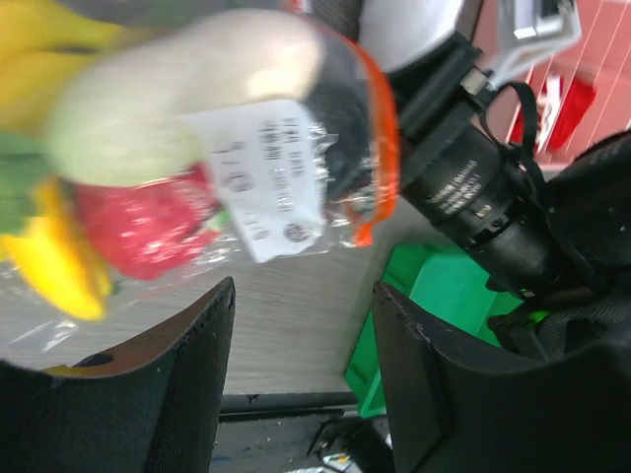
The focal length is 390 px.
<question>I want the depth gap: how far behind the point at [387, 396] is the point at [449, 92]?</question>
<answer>59 millimeters.</answer>
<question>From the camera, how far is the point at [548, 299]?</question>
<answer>206 millimeters.</answer>
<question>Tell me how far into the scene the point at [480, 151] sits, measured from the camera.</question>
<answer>202 millimeters.</answer>
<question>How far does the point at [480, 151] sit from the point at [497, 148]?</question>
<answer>14 millimeters.</answer>
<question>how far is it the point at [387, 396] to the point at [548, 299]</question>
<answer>134 millimeters.</answer>
